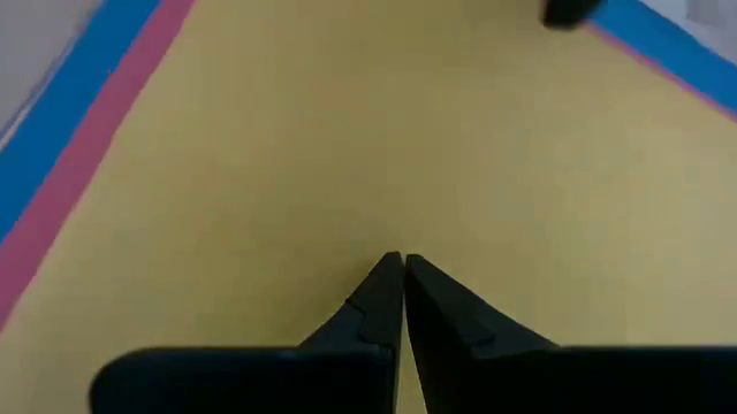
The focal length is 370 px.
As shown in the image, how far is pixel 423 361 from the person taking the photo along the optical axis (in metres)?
0.082

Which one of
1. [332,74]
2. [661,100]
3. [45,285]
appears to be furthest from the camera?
[661,100]

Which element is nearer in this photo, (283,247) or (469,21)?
(283,247)

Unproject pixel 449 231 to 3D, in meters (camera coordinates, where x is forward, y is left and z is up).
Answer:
(0.124, -0.026, -0.007)

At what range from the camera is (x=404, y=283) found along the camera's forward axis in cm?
9.1

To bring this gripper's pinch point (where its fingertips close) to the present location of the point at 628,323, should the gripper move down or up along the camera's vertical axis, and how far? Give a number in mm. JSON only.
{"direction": "down", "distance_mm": 23}

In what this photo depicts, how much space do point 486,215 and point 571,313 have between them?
0.155 feet

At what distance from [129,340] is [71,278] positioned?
22mm

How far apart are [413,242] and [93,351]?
9.2 cm

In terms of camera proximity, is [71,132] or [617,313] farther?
[617,313]

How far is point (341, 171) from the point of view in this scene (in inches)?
4.61

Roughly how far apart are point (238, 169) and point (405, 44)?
70 mm

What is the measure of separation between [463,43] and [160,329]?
0.133 metres

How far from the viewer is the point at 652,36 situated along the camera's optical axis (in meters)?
0.154

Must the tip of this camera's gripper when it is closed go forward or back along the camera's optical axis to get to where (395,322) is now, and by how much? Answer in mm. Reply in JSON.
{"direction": "back", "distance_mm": 44}

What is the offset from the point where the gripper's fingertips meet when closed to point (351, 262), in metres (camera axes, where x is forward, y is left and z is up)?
(0.005, 0.016, 0.003)

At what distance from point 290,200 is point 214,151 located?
2.6 centimetres

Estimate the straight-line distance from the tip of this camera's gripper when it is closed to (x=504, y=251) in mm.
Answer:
41

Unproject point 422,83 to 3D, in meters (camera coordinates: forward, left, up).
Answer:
(0.128, -0.017, 0.044)

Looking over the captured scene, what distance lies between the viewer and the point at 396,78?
4.94 inches

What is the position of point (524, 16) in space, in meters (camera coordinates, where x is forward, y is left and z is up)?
(0.140, -0.058, 0.074)

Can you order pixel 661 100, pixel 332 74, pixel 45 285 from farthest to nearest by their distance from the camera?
pixel 661 100, pixel 332 74, pixel 45 285

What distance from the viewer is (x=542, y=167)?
13.6 cm

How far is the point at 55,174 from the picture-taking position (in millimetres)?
96

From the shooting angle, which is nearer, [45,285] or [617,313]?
[45,285]

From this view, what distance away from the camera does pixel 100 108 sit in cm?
10.1

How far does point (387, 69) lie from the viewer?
0.125 m
